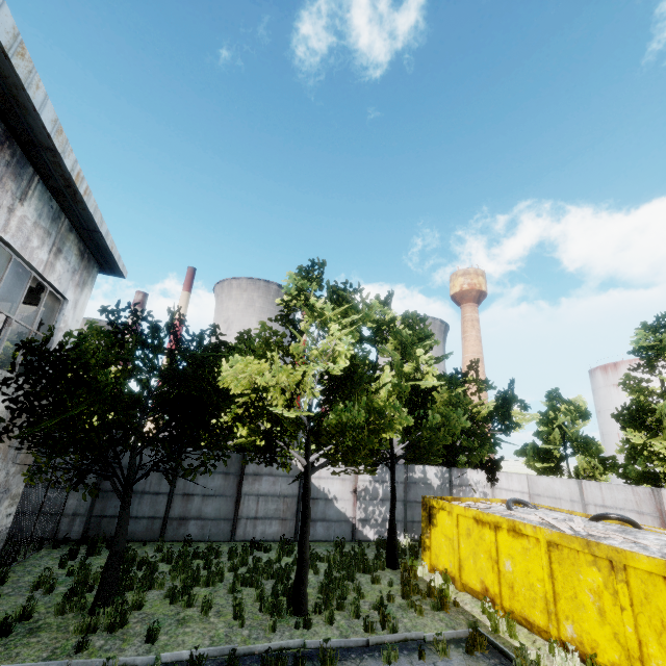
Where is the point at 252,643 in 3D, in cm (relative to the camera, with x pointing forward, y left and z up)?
(739, 179, -690)

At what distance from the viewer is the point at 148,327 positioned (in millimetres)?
9211

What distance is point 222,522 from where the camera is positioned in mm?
14938

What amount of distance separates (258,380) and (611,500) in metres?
15.4

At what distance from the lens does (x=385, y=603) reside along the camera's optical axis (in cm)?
994

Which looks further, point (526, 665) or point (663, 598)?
point (526, 665)

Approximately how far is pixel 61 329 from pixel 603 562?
51.7ft

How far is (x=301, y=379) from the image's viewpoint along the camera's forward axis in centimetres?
924

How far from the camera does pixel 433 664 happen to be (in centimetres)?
716

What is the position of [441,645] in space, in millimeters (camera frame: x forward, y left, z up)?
(7438, -2429, -6984)

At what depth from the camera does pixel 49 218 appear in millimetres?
8812

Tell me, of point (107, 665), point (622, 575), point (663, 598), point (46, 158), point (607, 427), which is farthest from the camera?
point (607, 427)

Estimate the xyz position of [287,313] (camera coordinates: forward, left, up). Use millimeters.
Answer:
(10961, 1490, 634)

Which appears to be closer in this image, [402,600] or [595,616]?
[595,616]

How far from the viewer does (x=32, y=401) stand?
650cm

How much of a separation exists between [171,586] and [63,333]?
27.3 feet

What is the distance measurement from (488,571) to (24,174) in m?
16.4

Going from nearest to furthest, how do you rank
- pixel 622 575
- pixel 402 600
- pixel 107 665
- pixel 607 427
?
pixel 107 665 → pixel 622 575 → pixel 402 600 → pixel 607 427

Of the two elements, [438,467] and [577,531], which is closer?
[577,531]

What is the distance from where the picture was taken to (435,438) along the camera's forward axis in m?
13.8

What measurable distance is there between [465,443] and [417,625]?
490 inches

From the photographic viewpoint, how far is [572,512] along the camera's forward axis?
42.4ft

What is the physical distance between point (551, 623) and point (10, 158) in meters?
16.5
